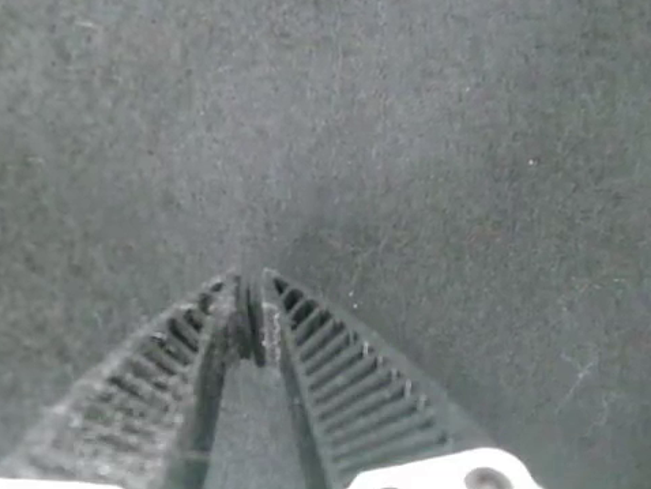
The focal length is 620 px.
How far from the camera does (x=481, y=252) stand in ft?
0.498

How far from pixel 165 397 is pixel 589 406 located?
107 millimetres

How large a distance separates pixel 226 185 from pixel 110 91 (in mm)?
35

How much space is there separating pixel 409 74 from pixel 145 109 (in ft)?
0.210

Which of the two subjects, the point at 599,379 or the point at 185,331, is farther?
the point at 599,379

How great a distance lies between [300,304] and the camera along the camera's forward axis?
117mm

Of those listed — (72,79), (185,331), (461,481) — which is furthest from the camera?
(72,79)

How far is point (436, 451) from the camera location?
0.287 feet

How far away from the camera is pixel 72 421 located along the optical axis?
8.9 centimetres

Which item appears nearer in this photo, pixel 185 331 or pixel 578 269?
pixel 185 331

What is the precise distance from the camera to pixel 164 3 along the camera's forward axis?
14.3cm

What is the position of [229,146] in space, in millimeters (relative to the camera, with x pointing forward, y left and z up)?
(145, 23, 23)

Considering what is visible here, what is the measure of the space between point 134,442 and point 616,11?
147mm

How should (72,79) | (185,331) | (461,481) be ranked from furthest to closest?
(72,79) → (185,331) → (461,481)

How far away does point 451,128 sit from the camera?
0.151 meters

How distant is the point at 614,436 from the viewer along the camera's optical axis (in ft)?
0.511

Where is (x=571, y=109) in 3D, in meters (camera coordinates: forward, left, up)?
(0.154, -0.060, 0.033)

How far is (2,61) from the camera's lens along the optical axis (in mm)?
139

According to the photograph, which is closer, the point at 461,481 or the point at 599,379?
the point at 461,481

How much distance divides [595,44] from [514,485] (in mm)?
117

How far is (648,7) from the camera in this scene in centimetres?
15.6

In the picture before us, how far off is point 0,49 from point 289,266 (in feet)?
0.277

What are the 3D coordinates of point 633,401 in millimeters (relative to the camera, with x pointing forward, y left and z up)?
(156, -74, -37)
